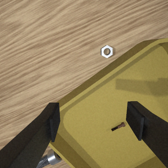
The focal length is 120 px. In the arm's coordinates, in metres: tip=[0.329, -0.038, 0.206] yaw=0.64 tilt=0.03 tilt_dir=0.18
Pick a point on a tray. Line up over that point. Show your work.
Tray: at (145, 83)
Where the gripper would land: (85, 78)
Offset right in the image ≈ 0.118 m
Offset up in the image ≈ -0.013 m
Image right, in the arm's axes = (cos(yaw), sin(yaw)) = (cos(0.64), sin(0.64)) = (0.802, 0.597)
Image up, in the arm's axes = (-sin(yaw), cos(yaw)) = (-0.597, 0.802)
Move = offset right × image right + offset up × image up = 0.118 × (0.802, 0.597) + (-0.013) × (-0.597, 0.802) = (0.102, 0.060) m
New position = tip + move = (0.329, -0.038) + (0.102, 0.060) = (0.431, 0.022) m
Length of the move = √(0.102² + 0.060²) = 0.118 m
Lined up already (within 0.02 m)? 0.118 ≥ 0.02, so no
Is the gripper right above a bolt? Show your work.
Bolt: at (118, 126)
Where the gripper would land: (85, 78)
Offset right in the image ≈ 0.069 m
Offset up in the image ≈ -0.105 m
Image right, in the arm's axes = (cos(yaw), sin(yaw)) = (cos(0.64), sin(0.64)) = (0.802, 0.597)
Image up, in the arm's axes = (-sin(yaw), cos(yaw)) = (-0.597, 0.802)
Move = offset right × image right + offset up × image up = 0.069 × (0.802, 0.597) + (-0.105) × (-0.597, 0.802) = (0.118, -0.043) m
New position = tip + move = (0.329, -0.038) + (0.118, -0.043) = (0.447, -0.081) m
Length of the move = √(0.118² + (-0.043)²) = 0.126 m
Lined up (within 0.02 m)? 0.126 ≥ 0.02, so no
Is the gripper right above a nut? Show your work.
Nut: at (109, 52)
Where the gripper would land: (85, 78)
Offset right in the image ≈ 0.044 m
Offset up in the image ≈ 0.047 m
Image right, in the arm's axes = (cos(yaw), sin(yaw)) = (cos(0.64), sin(0.64)) = (0.802, 0.597)
Image up, in the arm's axes = (-sin(yaw), cos(yaw)) = (-0.597, 0.802)
Move = offset right × image right + offset up × image up = 0.044 × (0.802, 0.597) + 0.047 × (-0.597, 0.802) = (0.007, 0.064) m
New position = tip + move = (0.329, -0.038) + (0.007, 0.064) = (0.336, 0.026) m
Length of the move = √(0.007² + 0.064²) = 0.064 m
Lined up (within 0.02 m)? 0.064 ≥ 0.02, so no
